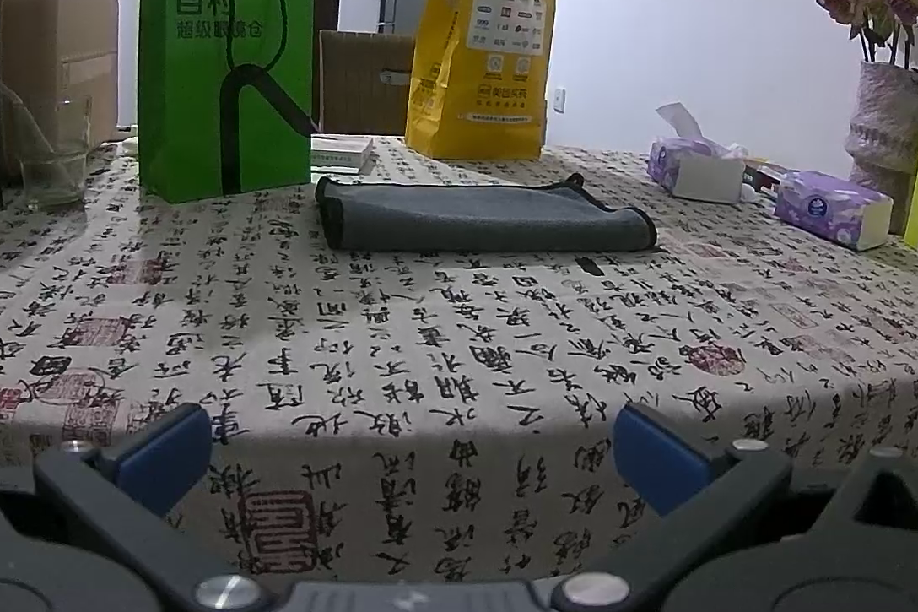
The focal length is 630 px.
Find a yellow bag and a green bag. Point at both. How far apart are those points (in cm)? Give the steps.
Yellow bag: at (481, 55), depth ≈ 80.0 cm
Green bag: at (228, 5), depth ≈ 55.8 cm
Gap across the image ≈ 26.9 cm
Depth gap = 80.0 - 55.8 = 24.2 cm
Straight-line distance = √(gap across the image² + depth gap²) = √(26.9² + 24.2²) = 36.2 cm
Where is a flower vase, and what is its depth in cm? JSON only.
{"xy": [888, 119], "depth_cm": 67.1}
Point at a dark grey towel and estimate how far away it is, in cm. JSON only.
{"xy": [364, 214], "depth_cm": 48.2}
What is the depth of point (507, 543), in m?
0.296
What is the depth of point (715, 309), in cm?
43.1
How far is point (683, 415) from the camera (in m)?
0.297
